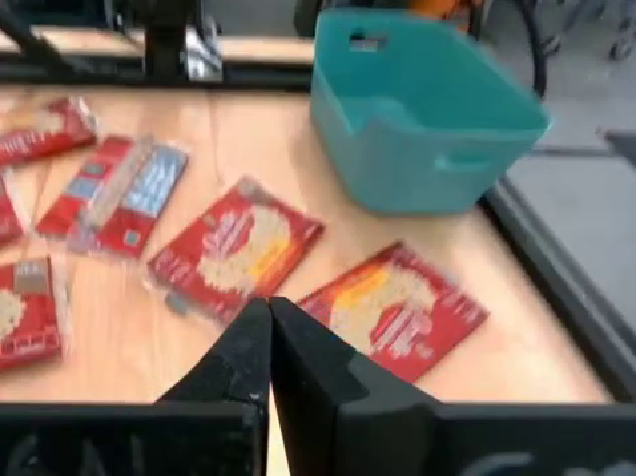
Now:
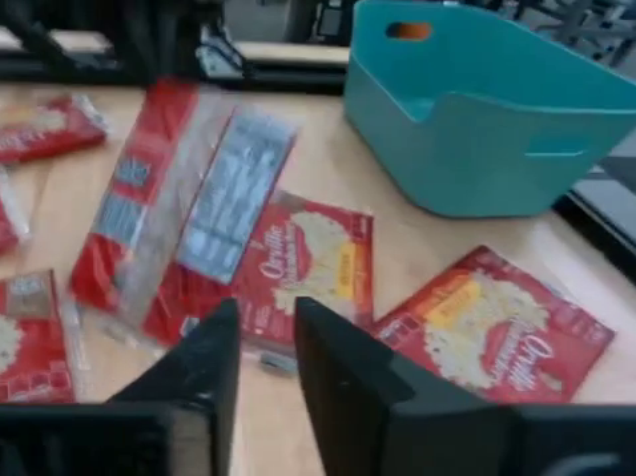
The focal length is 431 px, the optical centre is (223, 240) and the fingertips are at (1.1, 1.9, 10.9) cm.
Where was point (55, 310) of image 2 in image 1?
[50, 288]
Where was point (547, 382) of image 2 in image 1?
[419, 352]
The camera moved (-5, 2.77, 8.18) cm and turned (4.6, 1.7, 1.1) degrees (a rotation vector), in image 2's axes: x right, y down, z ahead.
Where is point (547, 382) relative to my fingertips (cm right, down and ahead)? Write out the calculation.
In image 1: (419, 352)
Lens distortion: small
Without the rotation = (419, 352) rotated by (-4.6, -1.7, -1.1) degrees = (411, 384)
Disparity in x = 411 - 547 = -136 px
Pixels from centre = 411 - 223 = 188 px
Depth = (focal length · move right - pixels from centre · move ahead) / disparity = (431 · (-5) - 188 · 8.18) / (-136) = (-2155 - 1537.84) / (-136) = -3692.84 / (-136) = 27.2 cm
Right of the camera ≈ 20.7 cm
Down from the camera ≈ 9.1 cm
From the fingertips = (right, down, depth) - fingertips = (20.7, 9.1, 27.2) - (1.1, 1.9, 10.9) = (19.6, 7.2, 16.3) cm
If I closed now, would that point be between the fingertips? no
